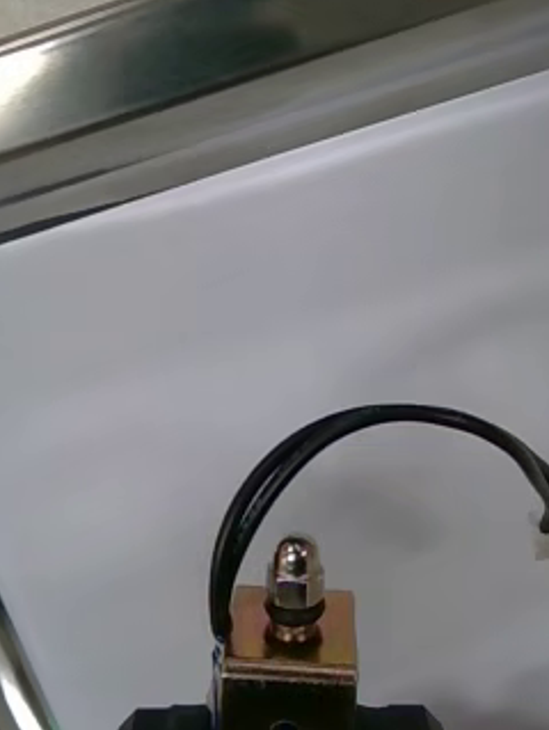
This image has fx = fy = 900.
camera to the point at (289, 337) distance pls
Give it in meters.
The depth is 0.133 meters.
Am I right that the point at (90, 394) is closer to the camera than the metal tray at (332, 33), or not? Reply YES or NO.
NO
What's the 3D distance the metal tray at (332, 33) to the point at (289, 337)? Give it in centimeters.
Best guess: 5.0 centimeters.
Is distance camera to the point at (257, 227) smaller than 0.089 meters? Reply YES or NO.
NO
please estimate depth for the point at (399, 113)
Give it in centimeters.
It's roughly 12.4 centimeters from the lens.
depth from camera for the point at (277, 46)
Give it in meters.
It's about 0.094 meters away.
